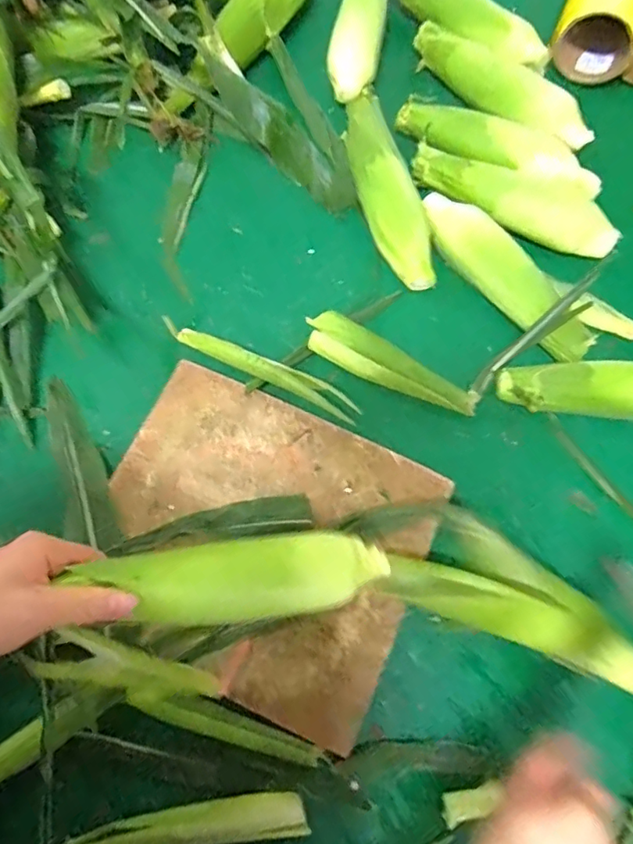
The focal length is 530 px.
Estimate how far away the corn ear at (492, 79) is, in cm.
61.2
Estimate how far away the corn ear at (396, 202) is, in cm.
57.6
